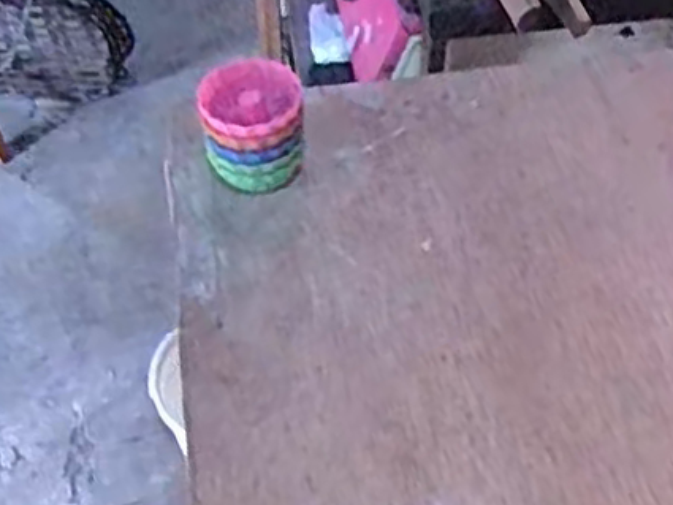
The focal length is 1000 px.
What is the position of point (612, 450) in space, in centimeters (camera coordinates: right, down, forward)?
(14.5, 10.4, 53.0)

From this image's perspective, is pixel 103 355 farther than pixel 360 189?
Yes

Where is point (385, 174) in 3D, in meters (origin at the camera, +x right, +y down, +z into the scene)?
(0.031, -0.050, 0.640)

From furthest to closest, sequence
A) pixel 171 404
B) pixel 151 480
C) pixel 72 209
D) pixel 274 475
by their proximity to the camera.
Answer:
1. pixel 72 209
2. pixel 151 480
3. pixel 171 404
4. pixel 274 475

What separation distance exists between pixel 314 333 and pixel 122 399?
3.715 feet

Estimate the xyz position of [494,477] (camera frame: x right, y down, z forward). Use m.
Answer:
(0.082, 0.117, 0.522)

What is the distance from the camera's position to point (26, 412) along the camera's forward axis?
65.33 inches

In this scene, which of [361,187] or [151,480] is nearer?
[361,187]

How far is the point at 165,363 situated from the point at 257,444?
853 mm

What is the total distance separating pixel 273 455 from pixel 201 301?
0.10 metres

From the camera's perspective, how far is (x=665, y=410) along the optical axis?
53.9cm

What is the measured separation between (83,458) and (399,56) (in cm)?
96.2

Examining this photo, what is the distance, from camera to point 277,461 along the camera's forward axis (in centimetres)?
52.1

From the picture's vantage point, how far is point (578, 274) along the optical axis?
59.4 centimetres

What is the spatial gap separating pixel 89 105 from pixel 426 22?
1447 millimetres

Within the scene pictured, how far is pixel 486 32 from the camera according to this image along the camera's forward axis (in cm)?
89.7

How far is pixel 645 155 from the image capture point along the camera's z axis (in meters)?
0.65

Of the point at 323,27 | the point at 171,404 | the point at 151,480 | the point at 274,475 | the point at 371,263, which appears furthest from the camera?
the point at 151,480

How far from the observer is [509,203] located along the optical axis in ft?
2.06

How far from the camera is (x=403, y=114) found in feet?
2.20

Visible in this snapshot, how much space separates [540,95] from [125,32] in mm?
1431

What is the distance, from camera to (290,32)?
42.94 inches

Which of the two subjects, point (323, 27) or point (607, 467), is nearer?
point (607, 467)
